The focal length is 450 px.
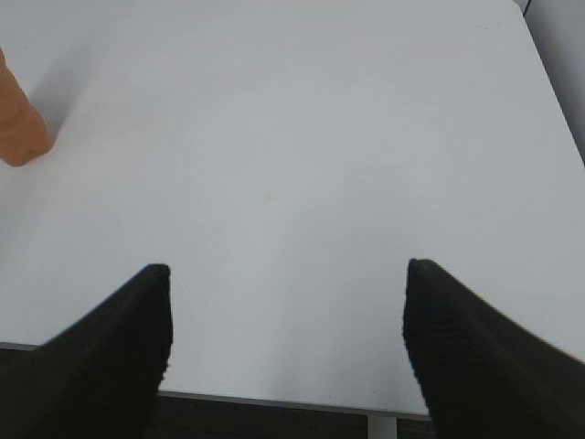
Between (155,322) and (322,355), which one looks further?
(322,355)

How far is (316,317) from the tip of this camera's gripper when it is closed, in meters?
0.248

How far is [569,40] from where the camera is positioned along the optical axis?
569 mm

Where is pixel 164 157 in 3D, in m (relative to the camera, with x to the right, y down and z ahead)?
(-0.131, -0.045, 0.455)

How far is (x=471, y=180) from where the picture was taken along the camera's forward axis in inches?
17.55

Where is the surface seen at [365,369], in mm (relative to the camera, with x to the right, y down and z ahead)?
(53, 125, 337)

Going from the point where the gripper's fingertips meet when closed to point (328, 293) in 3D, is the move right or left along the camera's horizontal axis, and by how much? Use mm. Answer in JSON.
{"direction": "right", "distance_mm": 29}

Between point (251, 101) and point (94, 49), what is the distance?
8.53 inches

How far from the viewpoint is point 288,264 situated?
0.387 m

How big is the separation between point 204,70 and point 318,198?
229mm

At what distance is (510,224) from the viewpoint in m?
0.416

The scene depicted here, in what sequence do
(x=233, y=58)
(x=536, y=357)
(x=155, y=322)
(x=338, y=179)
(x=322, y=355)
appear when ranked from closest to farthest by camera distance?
(x=536, y=357)
(x=155, y=322)
(x=322, y=355)
(x=338, y=179)
(x=233, y=58)

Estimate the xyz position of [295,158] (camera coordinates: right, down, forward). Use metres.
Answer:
(0.001, -0.045, 0.459)

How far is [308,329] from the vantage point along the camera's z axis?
0.354m

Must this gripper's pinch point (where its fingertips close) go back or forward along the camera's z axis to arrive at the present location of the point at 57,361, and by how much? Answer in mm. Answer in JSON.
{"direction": "back", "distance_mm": 46}

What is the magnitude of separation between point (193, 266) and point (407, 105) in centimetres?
29.7

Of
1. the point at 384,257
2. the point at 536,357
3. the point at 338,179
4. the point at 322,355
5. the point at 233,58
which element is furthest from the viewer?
the point at 233,58

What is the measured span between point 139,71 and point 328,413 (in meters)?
0.424

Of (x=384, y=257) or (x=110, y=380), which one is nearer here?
(x=110, y=380)

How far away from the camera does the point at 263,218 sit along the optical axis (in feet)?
1.359

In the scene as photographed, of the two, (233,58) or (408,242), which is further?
(233,58)

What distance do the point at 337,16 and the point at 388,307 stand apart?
418mm

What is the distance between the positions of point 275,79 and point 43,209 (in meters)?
0.283

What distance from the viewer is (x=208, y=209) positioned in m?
0.418

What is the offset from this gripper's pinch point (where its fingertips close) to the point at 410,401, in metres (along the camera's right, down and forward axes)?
(0.085, 0.117, 0.203)

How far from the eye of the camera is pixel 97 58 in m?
0.547

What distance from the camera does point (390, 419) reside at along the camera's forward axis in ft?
1.159
